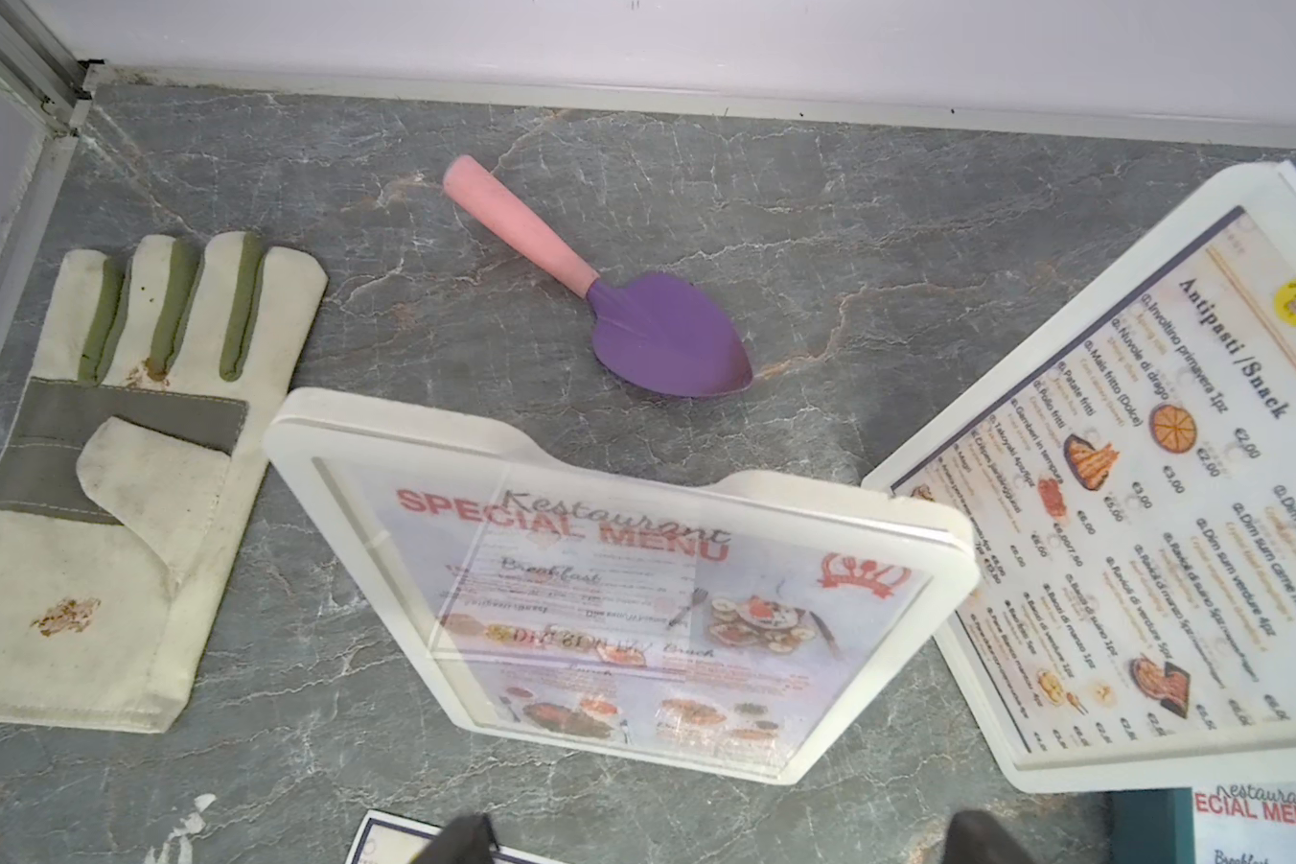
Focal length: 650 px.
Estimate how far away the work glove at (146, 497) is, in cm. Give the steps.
Real size ≈ 13.5 cm
Edge pixels: (4, 450), (242, 530)
Apparent size = √((242 − 4)² + (530 − 450)²) = 251 px
Distance from the camera = focal length × real size / apparent size = 650 × 13.5 / 251 = 35.0 cm
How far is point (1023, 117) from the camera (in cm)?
47.1
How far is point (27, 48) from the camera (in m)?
0.422
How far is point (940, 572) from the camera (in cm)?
15.3
